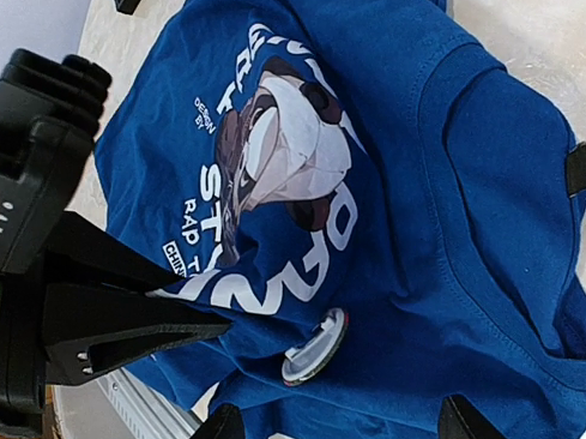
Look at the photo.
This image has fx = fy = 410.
**How far away does the brooch at <315, 346> sit from the point where this was shot?**
Approx. 6.6 inches.

**Is the gap between the camera and pixel <360, 241> smaller than 18 inches? Yes or no?**
Yes.

**what is distance of pixel <433, 50> to the camera**
Approx. 6.0 inches.

